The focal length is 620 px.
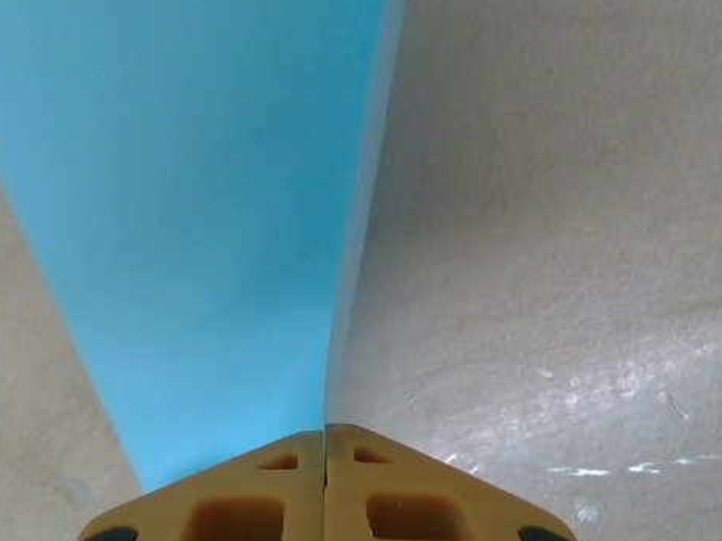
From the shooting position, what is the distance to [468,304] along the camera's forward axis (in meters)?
0.129

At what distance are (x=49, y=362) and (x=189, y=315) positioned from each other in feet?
0.148

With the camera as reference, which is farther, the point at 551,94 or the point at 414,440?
the point at 414,440

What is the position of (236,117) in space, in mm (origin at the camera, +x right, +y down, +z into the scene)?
(-25, -31, 122)

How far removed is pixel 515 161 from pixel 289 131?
45 millimetres

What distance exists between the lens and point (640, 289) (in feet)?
0.400

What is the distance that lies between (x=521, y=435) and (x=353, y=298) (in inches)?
1.84

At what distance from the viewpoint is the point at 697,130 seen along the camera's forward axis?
0.366ft

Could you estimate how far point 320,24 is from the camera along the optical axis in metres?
0.115

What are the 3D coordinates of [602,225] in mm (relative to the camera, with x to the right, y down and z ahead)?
(46, -9, 119)

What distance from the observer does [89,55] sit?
0.124 meters

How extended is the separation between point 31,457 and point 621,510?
0.147m

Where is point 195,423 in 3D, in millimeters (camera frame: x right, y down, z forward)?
(-39, 36, 146)

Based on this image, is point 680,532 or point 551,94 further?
point 680,532

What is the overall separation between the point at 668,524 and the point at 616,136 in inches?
3.28

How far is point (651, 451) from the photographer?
5.19 inches

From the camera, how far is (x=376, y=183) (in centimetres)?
12.4

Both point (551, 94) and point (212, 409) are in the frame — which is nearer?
point (551, 94)

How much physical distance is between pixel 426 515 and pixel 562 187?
70 mm

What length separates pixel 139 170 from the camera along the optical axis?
13.0cm

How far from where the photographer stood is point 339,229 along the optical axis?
127mm
